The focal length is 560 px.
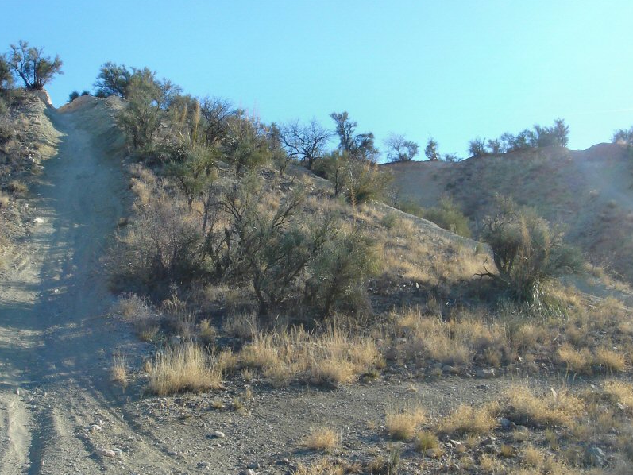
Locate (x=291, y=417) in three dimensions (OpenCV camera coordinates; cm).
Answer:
(-38, 276, 859)

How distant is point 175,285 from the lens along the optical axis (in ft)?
45.3

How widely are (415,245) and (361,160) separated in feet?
41.5

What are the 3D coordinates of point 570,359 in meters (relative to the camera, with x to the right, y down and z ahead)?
(5.05, 2.43, 11.51)

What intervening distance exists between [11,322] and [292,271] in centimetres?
638

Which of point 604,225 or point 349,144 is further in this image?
point 349,144

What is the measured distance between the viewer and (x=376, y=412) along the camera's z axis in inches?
351

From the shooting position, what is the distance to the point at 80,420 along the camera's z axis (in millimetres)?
7980

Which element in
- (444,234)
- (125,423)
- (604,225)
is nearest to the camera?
(125,423)

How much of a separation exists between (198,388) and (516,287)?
382 inches

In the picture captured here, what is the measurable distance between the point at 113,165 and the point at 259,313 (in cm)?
1643

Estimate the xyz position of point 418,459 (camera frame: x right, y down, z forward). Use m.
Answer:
(1.29, 2.81, 7.17)

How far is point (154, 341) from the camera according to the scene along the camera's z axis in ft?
36.8

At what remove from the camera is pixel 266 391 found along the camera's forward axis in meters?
9.54

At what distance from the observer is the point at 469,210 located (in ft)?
130

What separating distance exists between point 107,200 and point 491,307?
49.2 ft

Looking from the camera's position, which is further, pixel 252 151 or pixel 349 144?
pixel 349 144

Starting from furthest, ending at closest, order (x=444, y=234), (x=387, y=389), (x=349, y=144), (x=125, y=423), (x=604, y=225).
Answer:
(x=349, y=144) → (x=604, y=225) → (x=444, y=234) → (x=387, y=389) → (x=125, y=423)

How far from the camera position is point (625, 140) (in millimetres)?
40430

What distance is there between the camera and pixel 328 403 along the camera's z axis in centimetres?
925

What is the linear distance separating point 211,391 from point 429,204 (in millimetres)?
34181

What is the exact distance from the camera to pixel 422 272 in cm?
1698

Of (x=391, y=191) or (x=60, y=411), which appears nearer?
(x=60, y=411)
